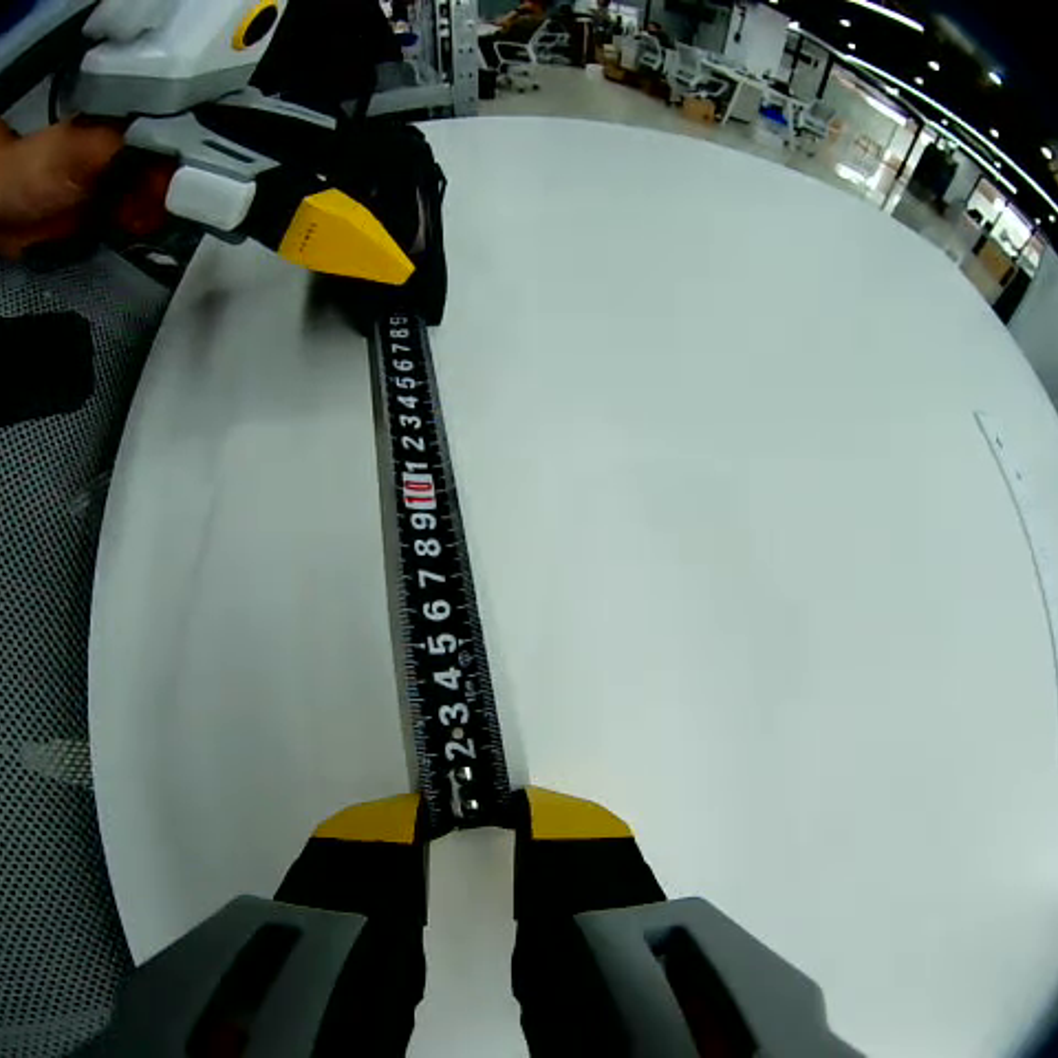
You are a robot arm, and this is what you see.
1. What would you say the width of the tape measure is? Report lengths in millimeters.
23
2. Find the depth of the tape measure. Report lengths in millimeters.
119
